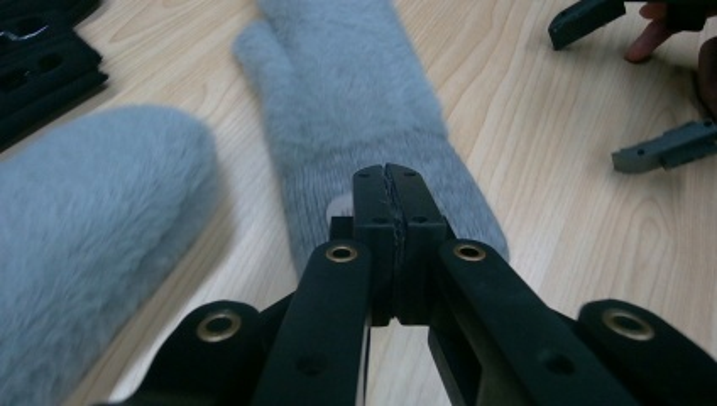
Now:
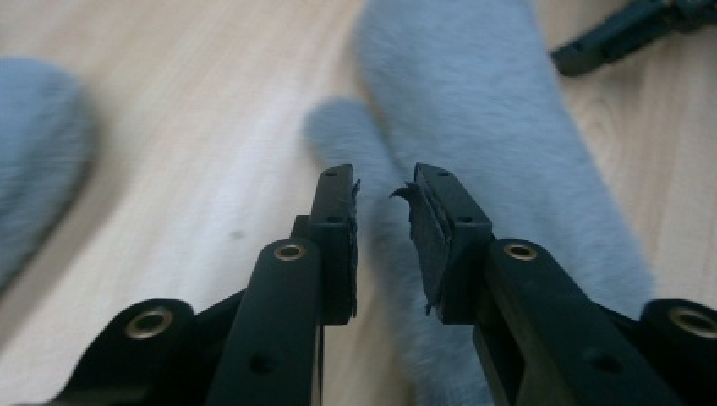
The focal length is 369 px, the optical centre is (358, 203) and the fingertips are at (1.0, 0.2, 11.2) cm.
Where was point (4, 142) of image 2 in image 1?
[166, 186]
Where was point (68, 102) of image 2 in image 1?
[212, 151]
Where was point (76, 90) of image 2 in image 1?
[216, 140]
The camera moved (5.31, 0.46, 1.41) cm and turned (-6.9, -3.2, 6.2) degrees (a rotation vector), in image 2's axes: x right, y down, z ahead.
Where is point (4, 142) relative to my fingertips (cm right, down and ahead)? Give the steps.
In image 1: (166, 186)
Lens distortion: small
Corrected for the turn = (166, 186) rotated by (6.9, 3.2, -6.2) degrees = (187, 162)
Parallax in x = 187 - 4 = 183 px
Pixels from centre = 187 - 358 = -171 px
Depth = (focal length × move right - pixels from centre × move ahead) / parallax = (369 × 5.31 - (-171) × 1.41) / 183 = (1959.39 - (-241.11)) / 183 = 2200.5 / 183 = 12.0 cm
Right of the camera ≈ -11.7 cm
Down from the camera ≈ -2.0 cm
From the fingertips = (right, down, depth) - fingertips = (-11.7, -2.0, 12.0) - (1.0, 0.2, 11.2) = (-12.7, -2.2, 0.8) cm
Between the fingers? no
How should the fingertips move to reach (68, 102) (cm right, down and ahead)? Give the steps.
In image 1: (212, 151)
Lens distortion: small
Corrected for the turn = (212, 151) rotated by (6.9, 3.2, -6.2) degrees = (225, 122)
Parallax in x = 225 - 68 = 157 px
Pixels from centre = 225 - 358 = -133 px
Depth = (focal length × move right - pixels from centre × move ahead) / parallax = (369 × 5.31 - (-133) × 1.41) / 157 = (1959.39 - (-187.53)) / 157 = 2146.92 / 157 = 13.7 cm
Right of the camera = (x - centre x) × depth / focal length = (68 - 358) × 13.7 / 369 = -10.8 cm
Down from the camera = (y - centre y) × depth / focal length = (102 - 203) × 13.7 / 369 = -3.7 cm
From the fingertips = (right, down, depth) - fingertips = (-10.8, -3.7, 13.7) - (1.0, 0.2, 11.2) = (-11.8, -3.9, 2.5) cm
Between the fingers? no
